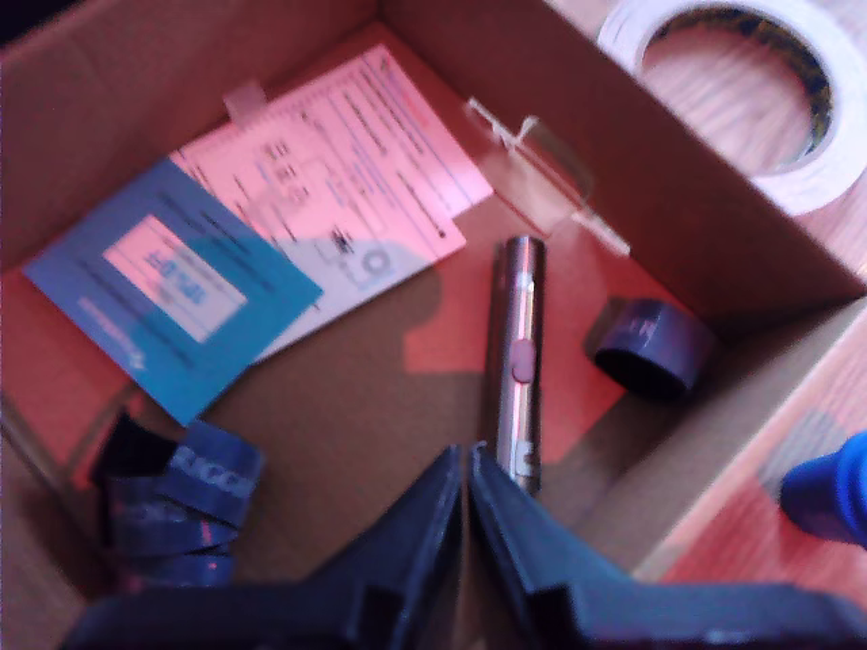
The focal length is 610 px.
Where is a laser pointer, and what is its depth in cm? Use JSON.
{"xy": [515, 358], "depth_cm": 19.7}
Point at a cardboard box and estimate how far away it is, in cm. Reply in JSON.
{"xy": [650, 178], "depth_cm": 19.4}
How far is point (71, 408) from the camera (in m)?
0.198
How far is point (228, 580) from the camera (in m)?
0.168
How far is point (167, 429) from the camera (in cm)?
19.8
